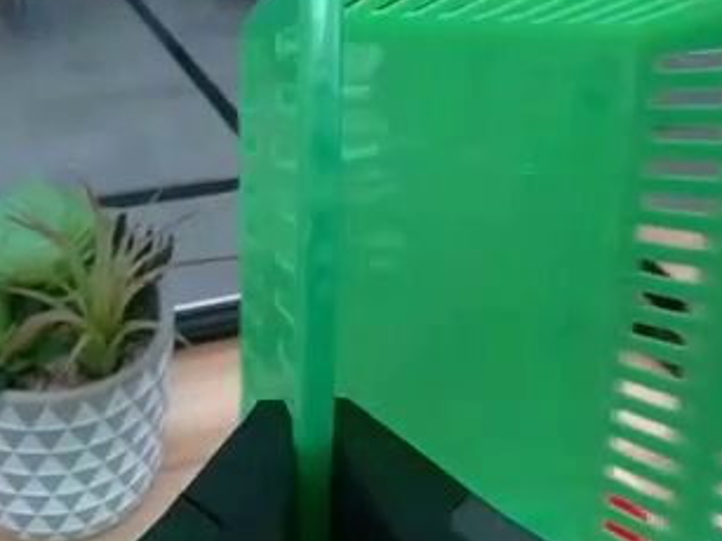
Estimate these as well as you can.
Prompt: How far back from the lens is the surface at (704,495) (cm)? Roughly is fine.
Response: Somewhere near 20 cm.

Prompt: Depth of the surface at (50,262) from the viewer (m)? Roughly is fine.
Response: About 0.34 m.

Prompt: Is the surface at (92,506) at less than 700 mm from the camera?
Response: yes

